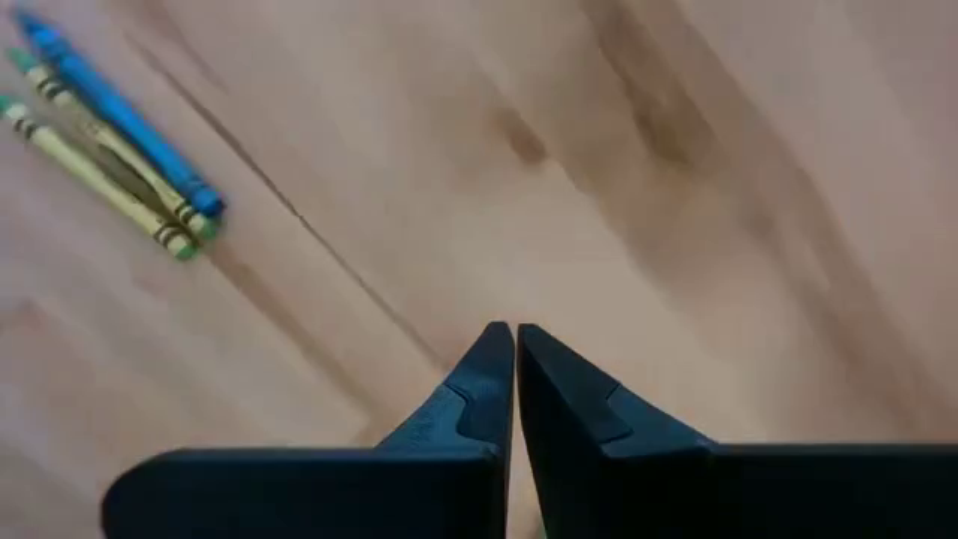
- Which direction in the camera image, left or right, would you advise sending the gripper so it ends up nearer the yellow-green crayon at 168,232?
= left
- If you crop this photo from the top edge downward, is the blue crayon at 48,42 the last of the two to be cut away, compared with the yellow-green crayon at 168,232?
= no
- If the blue crayon at 48,42 were knocked straight sideways toward the closer of the photo's left and right edges, which edge would it head for, left or right?
= left
